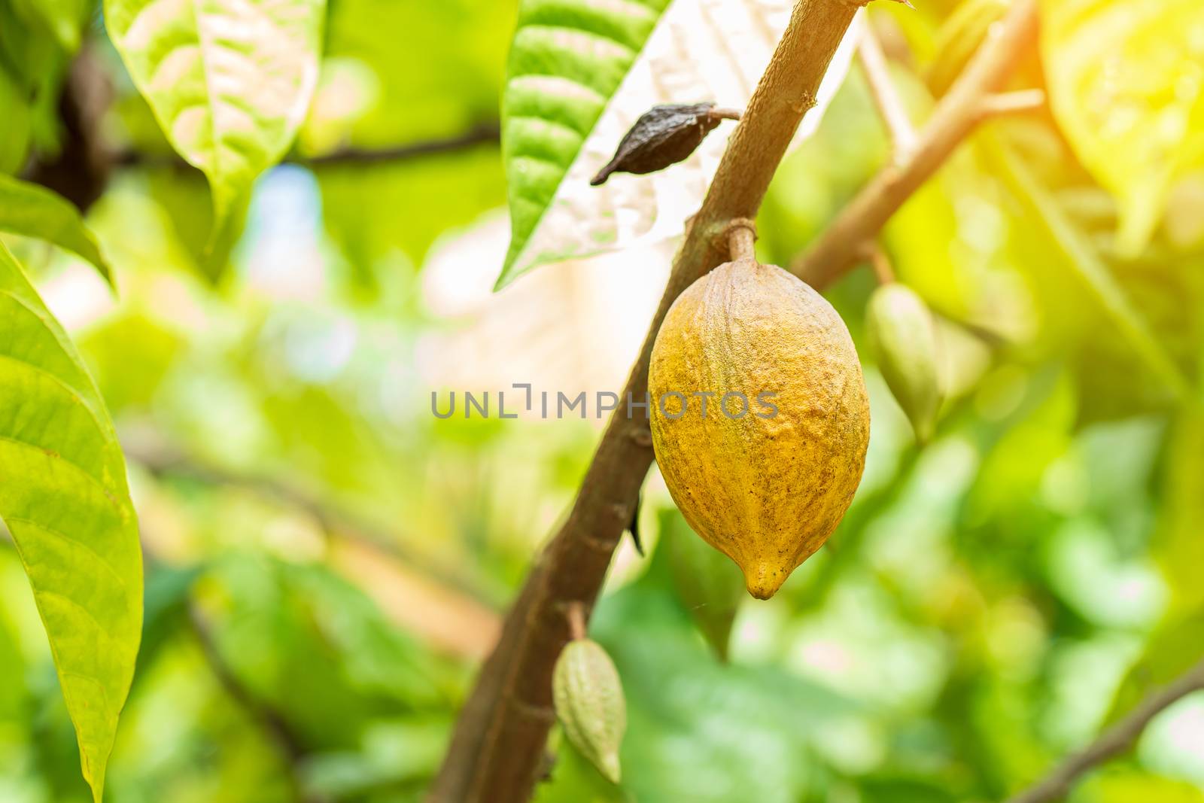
the small green cacao pod located at (907, 353) grasp width - 2.9 centimeters
the small green cacao pod located at (907, 353) depth value - 76.7 centimeters
measured depth of the ripe yellow cacao pod located at (778, 425) - 59.8 centimeters
the ripe yellow cacao pod located at (778, 425) width across - 8.1 centimeters
longest extent of the small green cacao pod located at (907, 353) - 7.6 centimeters
length estimate for the ripe yellow cacao pod located at (778, 425) - 12.4 centimeters
